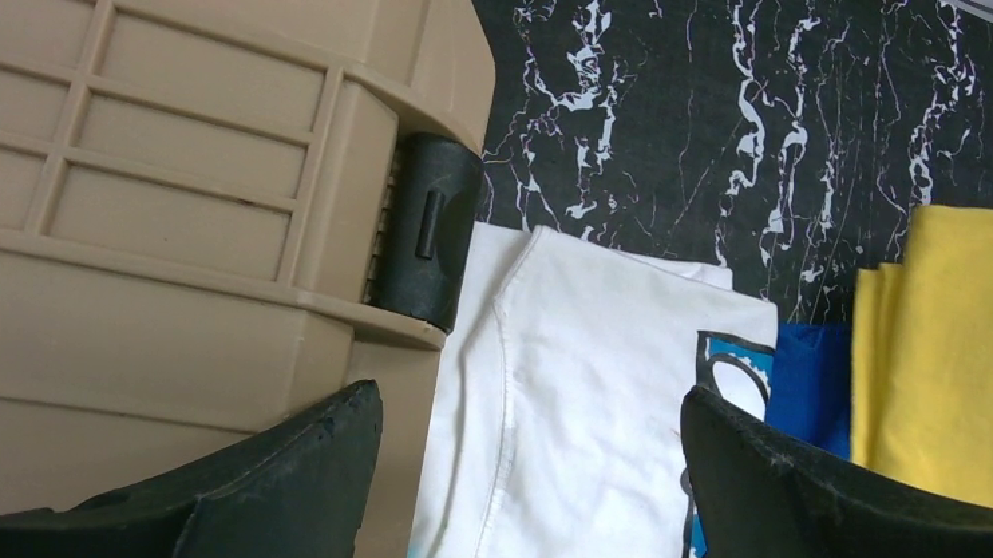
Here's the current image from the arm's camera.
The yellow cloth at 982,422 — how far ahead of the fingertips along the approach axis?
93 millimeters.
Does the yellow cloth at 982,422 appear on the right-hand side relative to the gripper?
Yes.
